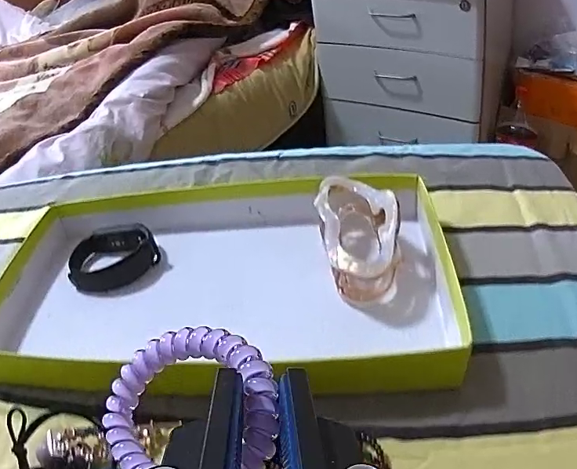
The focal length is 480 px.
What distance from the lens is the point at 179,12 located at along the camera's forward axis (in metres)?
0.978

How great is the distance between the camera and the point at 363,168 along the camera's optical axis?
1.272 feet

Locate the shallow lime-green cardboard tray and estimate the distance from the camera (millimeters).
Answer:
[220,285], 292 millimeters

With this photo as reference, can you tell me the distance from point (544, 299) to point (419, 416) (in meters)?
0.112

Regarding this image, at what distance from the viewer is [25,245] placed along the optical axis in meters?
0.303

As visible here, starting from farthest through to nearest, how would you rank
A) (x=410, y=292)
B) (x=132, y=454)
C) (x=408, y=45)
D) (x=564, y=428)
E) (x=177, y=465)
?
(x=408, y=45)
(x=410, y=292)
(x=564, y=428)
(x=132, y=454)
(x=177, y=465)

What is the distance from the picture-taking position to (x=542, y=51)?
107.7 cm

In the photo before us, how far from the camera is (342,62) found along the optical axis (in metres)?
1.025

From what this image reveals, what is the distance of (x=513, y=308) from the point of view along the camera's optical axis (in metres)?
0.254

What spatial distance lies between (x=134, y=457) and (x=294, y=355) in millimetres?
140

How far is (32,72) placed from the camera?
112.2 cm

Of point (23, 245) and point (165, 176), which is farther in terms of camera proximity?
point (165, 176)

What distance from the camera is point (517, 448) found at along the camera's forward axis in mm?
187

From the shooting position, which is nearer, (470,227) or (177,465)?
(177,465)

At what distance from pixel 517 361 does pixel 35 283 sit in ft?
1.018

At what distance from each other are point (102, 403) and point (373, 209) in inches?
7.51

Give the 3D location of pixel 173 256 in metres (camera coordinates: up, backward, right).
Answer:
(-0.014, -0.319, -0.077)

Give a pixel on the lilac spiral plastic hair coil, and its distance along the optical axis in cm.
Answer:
(181, 387), 22.4 cm

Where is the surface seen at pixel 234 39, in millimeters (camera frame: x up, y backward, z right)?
(444, -1032, -116)
